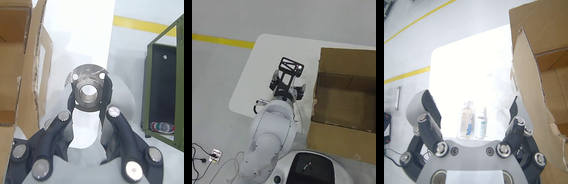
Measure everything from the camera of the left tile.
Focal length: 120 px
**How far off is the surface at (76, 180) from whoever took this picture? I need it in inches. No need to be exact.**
2

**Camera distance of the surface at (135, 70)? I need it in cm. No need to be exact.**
103

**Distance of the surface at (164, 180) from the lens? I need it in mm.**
957

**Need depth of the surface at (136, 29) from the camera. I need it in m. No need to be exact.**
1.07

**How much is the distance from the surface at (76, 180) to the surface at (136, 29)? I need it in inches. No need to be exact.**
49

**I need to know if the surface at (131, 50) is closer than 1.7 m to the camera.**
yep

